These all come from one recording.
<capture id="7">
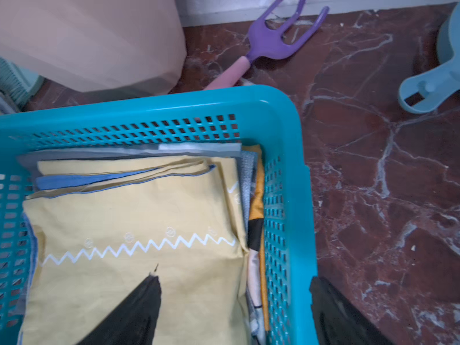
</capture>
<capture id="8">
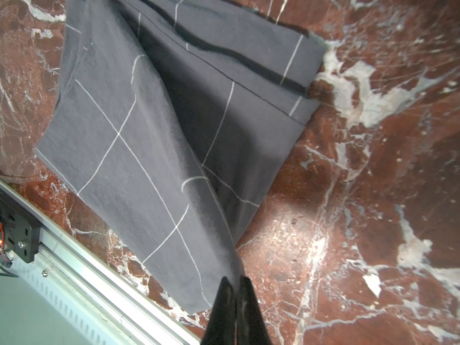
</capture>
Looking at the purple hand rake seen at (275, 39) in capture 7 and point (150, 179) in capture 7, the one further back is the purple hand rake seen at (275, 39) in capture 7.
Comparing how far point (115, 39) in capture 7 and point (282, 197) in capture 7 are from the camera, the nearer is point (282, 197) in capture 7.
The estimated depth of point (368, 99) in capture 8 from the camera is 122mm.
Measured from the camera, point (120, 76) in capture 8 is 171mm away.
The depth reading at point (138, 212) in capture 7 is 217mm.
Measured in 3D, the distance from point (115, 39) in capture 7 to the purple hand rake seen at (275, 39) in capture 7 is 194mm.
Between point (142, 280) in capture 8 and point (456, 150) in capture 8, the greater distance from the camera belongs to point (142, 280) in capture 8.
